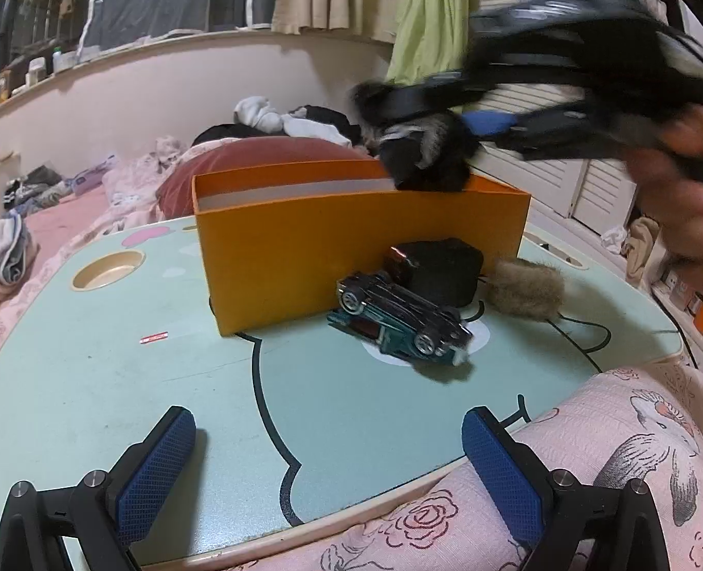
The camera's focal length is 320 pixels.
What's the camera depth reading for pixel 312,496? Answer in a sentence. From where the picture was taken, pixel 312,496 is about 8.8cm away.
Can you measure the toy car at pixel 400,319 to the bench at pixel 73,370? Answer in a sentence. The 3D distance between the toy car at pixel 400,319 and the bench at pixel 73,370 comes to 17.9cm.
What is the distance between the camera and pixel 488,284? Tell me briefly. Along the camera's viewing axis, pixel 488,284 is 20.2cm out.
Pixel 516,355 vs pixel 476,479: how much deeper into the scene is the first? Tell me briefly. The depth of pixel 516,355 exceeds that of pixel 476,479 by 7.3cm.
